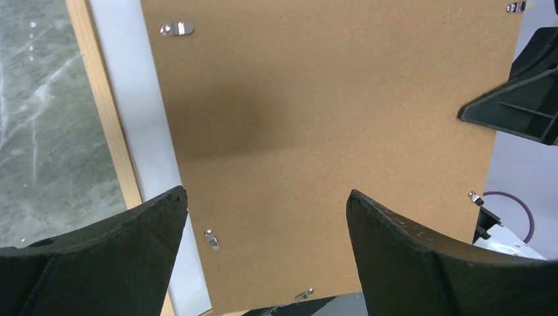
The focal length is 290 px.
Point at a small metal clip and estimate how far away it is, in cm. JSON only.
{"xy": [179, 29], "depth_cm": 20.4}
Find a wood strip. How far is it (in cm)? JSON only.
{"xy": [95, 70], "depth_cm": 27.3}
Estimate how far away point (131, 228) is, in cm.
9.2
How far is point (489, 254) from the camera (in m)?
0.070
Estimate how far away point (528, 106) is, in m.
0.254
